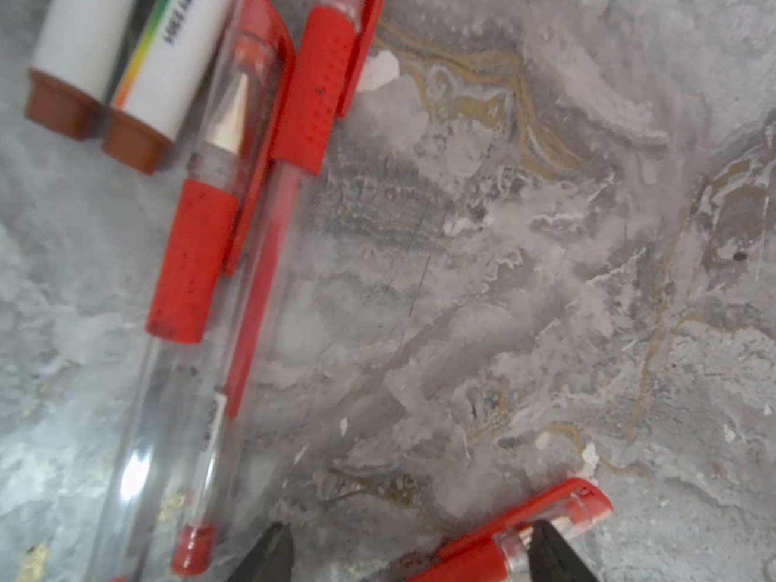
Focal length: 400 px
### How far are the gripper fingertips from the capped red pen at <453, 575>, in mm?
The fingertips are 20 millimetres from the capped red pen at <453, 575>.

